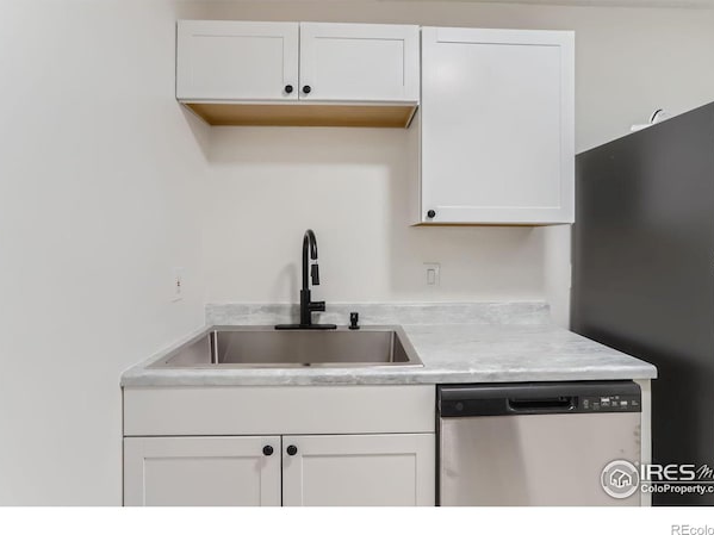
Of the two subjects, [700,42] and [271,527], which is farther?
[700,42]

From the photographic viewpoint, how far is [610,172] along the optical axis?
1663 millimetres

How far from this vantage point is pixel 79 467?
1.03 m

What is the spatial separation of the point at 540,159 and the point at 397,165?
2.00 ft

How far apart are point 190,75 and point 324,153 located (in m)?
0.61

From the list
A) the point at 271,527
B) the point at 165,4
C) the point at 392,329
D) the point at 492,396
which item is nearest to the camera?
the point at 271,527

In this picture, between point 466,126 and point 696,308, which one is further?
point 466,126

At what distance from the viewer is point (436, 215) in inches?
65.6

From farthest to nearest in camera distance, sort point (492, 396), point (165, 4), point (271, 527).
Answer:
point (165, 4), point (492, 396), point (271, 527)

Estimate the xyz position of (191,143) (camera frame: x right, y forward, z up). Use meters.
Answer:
(-0.65, 1.76, 0.49)

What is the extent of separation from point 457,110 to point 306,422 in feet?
3.99

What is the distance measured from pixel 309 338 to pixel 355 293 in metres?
0.30

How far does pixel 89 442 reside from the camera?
1.08m

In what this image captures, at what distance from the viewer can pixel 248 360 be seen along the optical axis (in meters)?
1.88

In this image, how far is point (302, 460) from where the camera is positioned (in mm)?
1290

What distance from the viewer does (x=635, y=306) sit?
1544mm

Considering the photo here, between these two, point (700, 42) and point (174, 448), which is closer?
point (174, 448)

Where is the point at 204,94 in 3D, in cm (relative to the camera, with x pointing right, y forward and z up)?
(-56, 164, 64)

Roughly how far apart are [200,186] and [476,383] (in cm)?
136

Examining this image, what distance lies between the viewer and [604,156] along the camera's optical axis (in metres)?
1.70

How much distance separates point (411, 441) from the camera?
129 cm

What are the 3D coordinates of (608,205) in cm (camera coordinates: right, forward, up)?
(97, 169, 24)

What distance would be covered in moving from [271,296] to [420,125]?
0.97m
